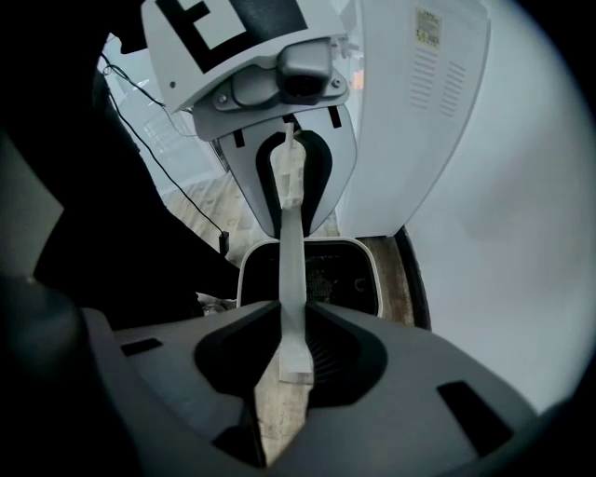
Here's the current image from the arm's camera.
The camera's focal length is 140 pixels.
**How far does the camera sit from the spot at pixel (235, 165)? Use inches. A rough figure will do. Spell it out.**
four inches

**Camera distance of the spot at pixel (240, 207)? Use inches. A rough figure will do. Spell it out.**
thirty-four inches

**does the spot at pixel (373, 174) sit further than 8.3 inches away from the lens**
yes

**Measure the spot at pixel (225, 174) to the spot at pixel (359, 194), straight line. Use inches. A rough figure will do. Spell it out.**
forty-six inches

